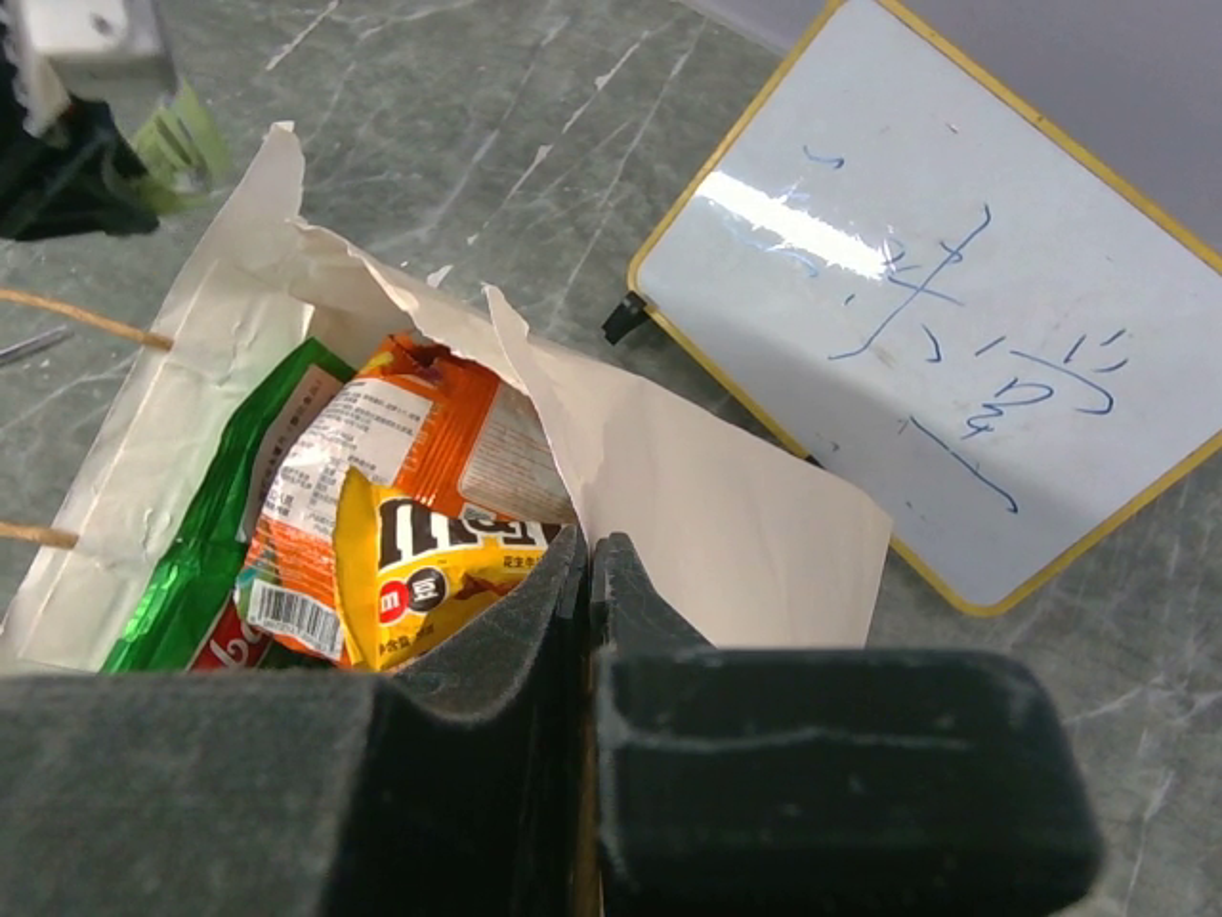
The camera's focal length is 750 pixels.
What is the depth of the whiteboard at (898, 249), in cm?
39.8
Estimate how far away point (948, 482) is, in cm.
41.7
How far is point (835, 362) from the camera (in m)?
0.430
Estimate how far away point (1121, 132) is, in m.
0.455
